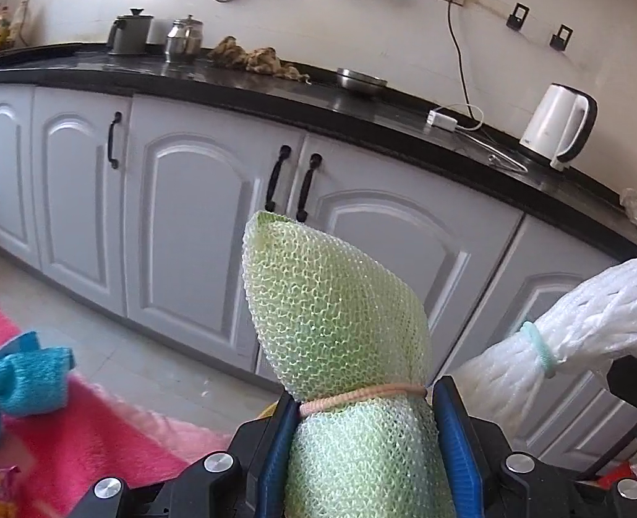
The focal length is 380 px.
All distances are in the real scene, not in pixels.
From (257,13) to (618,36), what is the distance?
1.135 meters

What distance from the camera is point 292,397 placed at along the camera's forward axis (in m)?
0.100

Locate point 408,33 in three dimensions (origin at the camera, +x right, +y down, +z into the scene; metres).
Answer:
(0.240, -0.673, 0.962)

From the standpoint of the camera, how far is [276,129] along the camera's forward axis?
2.061 ft

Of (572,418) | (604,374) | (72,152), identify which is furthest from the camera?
(72,152)

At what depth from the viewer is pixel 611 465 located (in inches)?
26.71

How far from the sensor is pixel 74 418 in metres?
0.225

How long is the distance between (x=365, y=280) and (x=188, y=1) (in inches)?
55.87

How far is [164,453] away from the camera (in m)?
0.233

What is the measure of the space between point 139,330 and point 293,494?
42.11 inches

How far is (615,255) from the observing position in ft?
1.718

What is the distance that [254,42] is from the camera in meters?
1.085

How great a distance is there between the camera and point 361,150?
60.5cm

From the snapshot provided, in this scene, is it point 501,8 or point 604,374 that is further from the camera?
point 501,8

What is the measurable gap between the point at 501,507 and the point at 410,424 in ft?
0.103

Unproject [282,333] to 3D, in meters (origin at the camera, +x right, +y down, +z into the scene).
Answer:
(-0.009, 0.019, 0.096)

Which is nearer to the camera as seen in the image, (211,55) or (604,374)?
(604,374)

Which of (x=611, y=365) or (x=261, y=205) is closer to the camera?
(x=611, y=365)

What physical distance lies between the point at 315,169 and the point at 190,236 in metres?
0.314

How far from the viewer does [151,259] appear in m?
0.836

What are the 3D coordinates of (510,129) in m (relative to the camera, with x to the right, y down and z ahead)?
(0.557, -0.403, 0.990)

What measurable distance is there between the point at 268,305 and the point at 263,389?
940 mm

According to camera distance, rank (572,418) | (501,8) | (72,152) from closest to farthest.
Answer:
(572,418), (72,152), (501,8)
